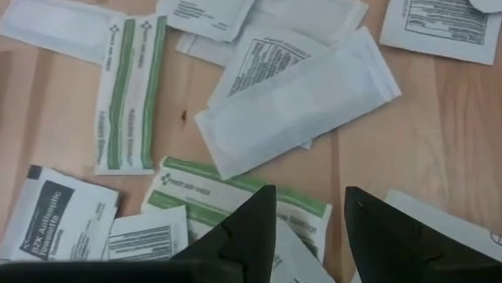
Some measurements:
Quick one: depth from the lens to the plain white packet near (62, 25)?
17.5 centimeters from the camera.
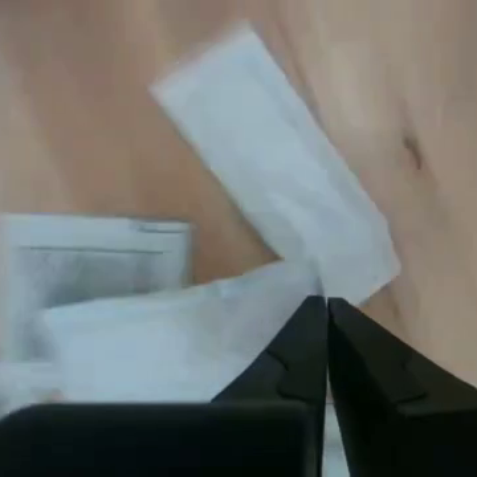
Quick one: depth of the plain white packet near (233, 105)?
13.2 centimeters from the camera.
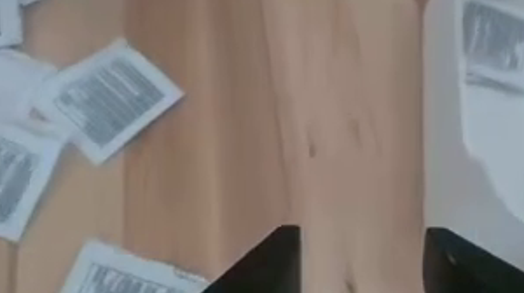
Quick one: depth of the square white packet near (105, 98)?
28.1 centimeters from the camera.
